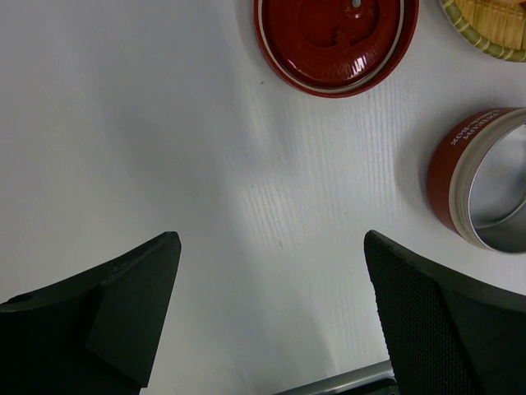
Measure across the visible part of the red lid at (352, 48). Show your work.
Real span ≈ 10.7 cm
Edge pixels: (261, 48), (406, 48)
Span in pixels = 406 − 261 = 145 px
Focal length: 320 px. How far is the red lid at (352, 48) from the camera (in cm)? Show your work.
Distance = focal length × real span ÷ span in pixels = 320 × 10.7 ÷ 145 = 23.6 cm
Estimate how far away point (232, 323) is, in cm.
30.2
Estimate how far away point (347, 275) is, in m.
0.30
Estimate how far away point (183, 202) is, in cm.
26.3
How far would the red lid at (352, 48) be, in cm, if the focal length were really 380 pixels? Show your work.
Distance = focal length × real span ÷ span in pixels = 380 × 10.7 ÷ 145 = 28.0 cm
